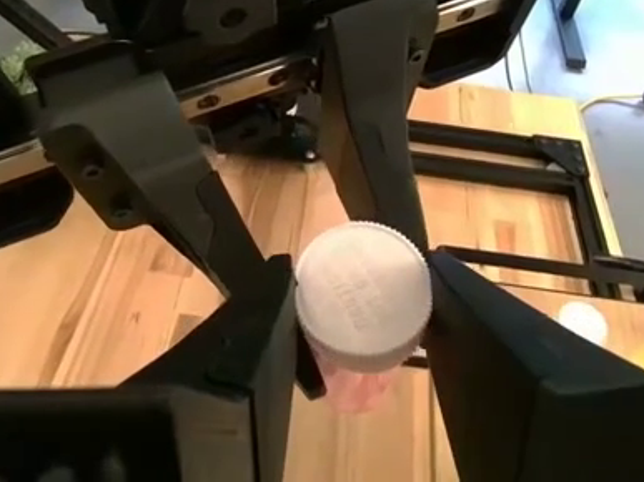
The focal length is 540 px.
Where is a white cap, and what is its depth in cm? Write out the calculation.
Position in the image: (363, 291)
Edges: (363, 221), (363, 371)
Span in pixels = 371 - 221 = 150 px
Real span ≈ 2.7 cm
Distance = focal length × real span / span in pixels = 540 × 2.7 / 150 = 9.7 cm
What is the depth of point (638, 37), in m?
2.415
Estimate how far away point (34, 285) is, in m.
0.511
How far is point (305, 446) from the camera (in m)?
0.437
